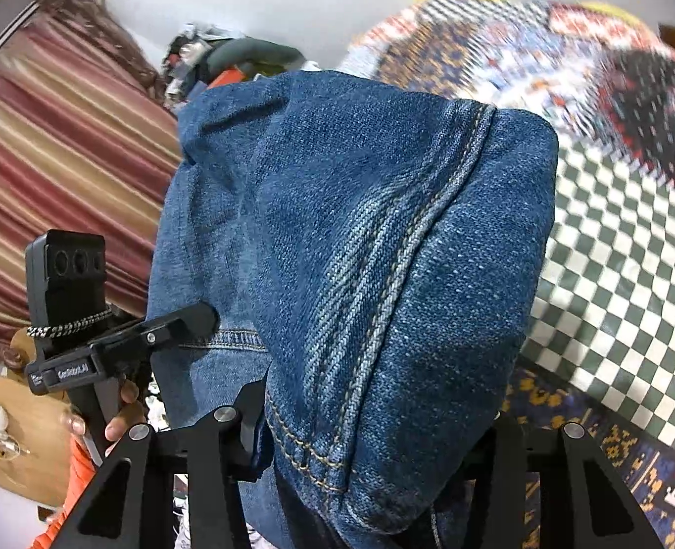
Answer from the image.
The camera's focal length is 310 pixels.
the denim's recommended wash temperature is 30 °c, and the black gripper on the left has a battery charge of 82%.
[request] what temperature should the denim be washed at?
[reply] the denim should be washed at 30 °c.
[request] Please tell me the depth of the spot at (609, 233) as seen from the camera. (Unit: m) Roughly is fine.
[reply] 0.15
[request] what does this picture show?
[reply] it shows a piece of blue denim clothing being handled with black grippers in a room full of colorful patterned fabrics.
[request] Range to the spot at (549, 255)? (Unit: m) Roughly is fine.
[reply] 0.18
[request] Tell me how far into the scene the jeans at (367, 263) sits, measured from the camera. (Unit: m) Roughly is fine.
[reply] 0.06
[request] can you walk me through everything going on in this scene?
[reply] a folded or bunched-up piece of blue denim is held up close to the camera, with black gripper parts along the bottom edge and another black handheld gripper on the left, held by someone with an orange sleeve. behind it there's a striped red and tan curtain or cloth on the left, and patterned fabric plus a green and white checkered surface on the right. a heap of mixed items sits near the top.
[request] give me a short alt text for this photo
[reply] blue denim held up by black grippers
[request] What is the distance between the camera and the spot at (174, 419)? (Unit: m) Roughly is fine.
[reply] 0.16
